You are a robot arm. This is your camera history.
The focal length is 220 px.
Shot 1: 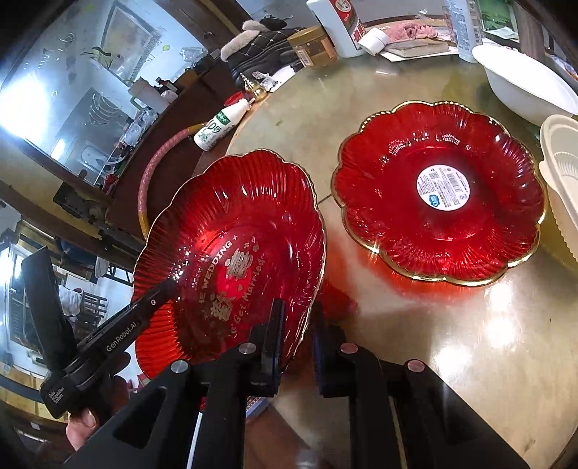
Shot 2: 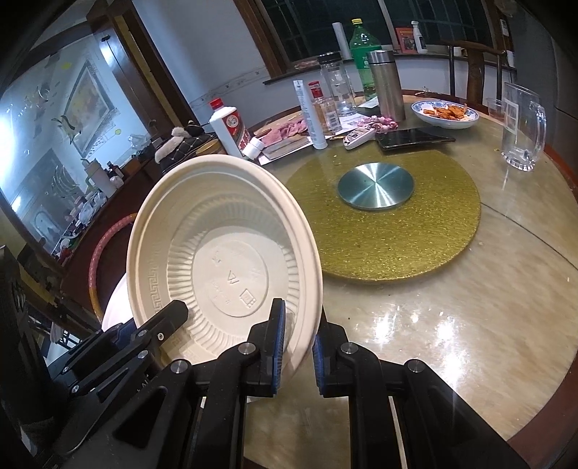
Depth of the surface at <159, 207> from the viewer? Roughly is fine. 14 cm
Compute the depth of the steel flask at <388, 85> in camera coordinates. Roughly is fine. 38 cm
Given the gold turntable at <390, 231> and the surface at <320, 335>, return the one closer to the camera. the surface at <320, 335>
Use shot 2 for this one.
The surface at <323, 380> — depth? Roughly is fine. 7 cm
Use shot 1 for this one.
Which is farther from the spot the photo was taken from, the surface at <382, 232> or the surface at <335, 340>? the surface at <382, 232>
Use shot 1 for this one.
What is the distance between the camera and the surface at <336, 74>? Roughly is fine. 32 cm
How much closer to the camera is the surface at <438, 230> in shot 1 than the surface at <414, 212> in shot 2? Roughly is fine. 14 cm
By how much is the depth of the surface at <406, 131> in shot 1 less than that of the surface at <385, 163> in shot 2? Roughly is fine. 19 cm
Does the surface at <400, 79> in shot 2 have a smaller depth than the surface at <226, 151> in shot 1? no
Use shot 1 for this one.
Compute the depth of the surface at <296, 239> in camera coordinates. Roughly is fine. 16 cm
